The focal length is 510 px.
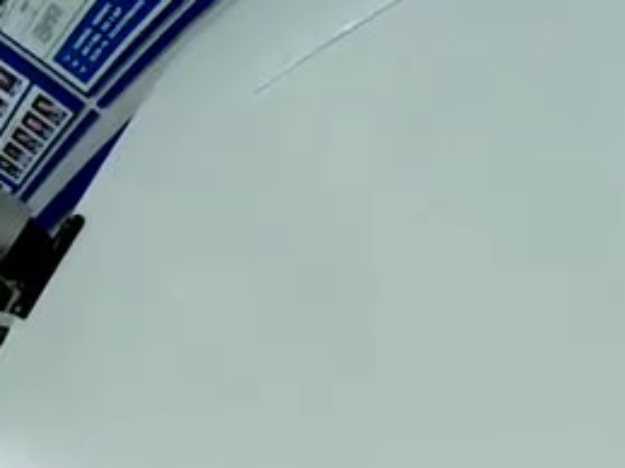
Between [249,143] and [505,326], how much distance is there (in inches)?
10.16

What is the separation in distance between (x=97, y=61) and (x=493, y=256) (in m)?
2.662

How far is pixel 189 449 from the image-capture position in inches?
7.04

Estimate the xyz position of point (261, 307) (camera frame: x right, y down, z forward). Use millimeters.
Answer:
(-21, 30, 210)

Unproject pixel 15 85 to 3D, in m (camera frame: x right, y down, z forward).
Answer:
(-1.641, -0.930, 2.504)

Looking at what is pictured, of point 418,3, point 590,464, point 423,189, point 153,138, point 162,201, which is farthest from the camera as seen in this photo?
point 153,138

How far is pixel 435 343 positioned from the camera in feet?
0.454

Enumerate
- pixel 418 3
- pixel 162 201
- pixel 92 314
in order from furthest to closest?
pixel 162 201 > pixel 92 314 > pixel 418 3

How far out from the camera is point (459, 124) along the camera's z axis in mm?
198

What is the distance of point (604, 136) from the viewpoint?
0.142 m

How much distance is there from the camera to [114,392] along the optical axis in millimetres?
253

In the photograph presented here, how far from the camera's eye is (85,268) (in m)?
0.466

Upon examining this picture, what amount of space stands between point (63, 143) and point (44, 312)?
2700 millimetres

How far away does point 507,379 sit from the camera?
11.6 centimetres

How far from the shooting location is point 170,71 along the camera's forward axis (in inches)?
37.09

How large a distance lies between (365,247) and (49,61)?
2763mm

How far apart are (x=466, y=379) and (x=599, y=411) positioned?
0.038 m

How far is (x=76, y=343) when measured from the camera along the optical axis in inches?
13.71

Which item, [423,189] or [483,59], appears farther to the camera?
[483,59]

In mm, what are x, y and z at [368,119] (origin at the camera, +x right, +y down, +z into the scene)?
(29, -58, 252)

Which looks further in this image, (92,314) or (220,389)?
(92,314)

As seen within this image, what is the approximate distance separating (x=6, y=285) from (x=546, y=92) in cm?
212.5

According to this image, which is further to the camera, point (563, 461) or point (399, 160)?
point (399, 160)
